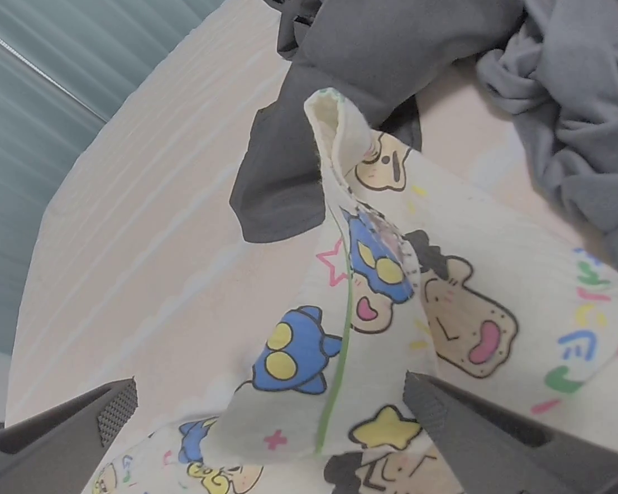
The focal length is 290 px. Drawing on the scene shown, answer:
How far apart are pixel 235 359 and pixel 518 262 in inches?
5.19

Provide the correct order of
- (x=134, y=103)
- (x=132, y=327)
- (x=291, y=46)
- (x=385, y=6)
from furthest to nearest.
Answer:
(x=134, y=103) → (x=291, y=46) → (x=132, y=327) → (x=385, y=6)

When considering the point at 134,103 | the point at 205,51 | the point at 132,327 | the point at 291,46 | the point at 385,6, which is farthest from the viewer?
the point at 134,103

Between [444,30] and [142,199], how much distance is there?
1.045 ft

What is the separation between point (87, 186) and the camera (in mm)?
492

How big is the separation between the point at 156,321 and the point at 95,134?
1160mm

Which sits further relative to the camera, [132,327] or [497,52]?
[132,327]

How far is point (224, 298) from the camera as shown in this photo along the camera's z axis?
0.166 metres

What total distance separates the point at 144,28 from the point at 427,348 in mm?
1284

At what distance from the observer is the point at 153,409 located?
153mm

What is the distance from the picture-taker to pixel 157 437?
0.454 ft

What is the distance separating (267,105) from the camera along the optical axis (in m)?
0.240

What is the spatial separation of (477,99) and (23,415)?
0.620 meters

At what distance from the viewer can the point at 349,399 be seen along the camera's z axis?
95mm

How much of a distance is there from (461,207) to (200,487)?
7.00 inches

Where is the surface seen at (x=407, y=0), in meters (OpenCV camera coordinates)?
(0.043, -0.097, 0.092)

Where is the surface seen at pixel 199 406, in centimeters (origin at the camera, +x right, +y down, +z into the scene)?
(-5.8, 8.8, 13.8)

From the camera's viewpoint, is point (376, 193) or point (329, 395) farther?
point (376, 193)

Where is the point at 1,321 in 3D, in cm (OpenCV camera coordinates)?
(-175.0, 46.1, 106.3)

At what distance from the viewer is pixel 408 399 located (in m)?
0.093

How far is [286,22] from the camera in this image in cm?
23.6

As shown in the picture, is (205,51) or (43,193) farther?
(43,193)

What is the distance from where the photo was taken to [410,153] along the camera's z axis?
0.126 meters
